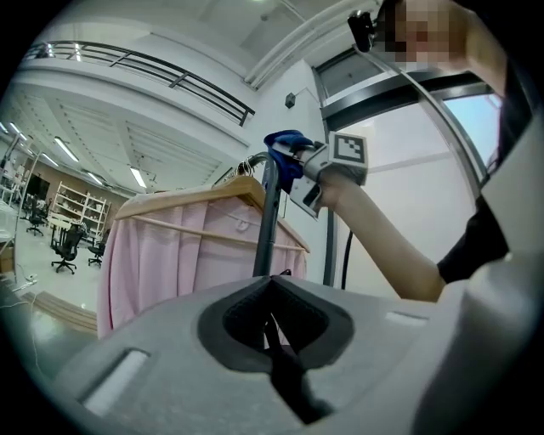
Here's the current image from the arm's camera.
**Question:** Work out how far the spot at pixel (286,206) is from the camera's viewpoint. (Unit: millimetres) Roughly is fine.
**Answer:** The depth is 761 mm.

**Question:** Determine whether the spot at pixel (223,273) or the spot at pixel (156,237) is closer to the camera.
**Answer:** I'd say the spot at pixel (156,237).

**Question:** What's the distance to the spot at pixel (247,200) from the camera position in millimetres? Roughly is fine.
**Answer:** The depth is 296 mm.

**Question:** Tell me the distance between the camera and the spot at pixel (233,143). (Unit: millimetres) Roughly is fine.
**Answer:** Around 1534 mm.

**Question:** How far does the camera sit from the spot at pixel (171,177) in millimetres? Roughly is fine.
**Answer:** It's about 2301 mm away.

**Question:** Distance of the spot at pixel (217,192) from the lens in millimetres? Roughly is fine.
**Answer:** Depth: 240 mm.

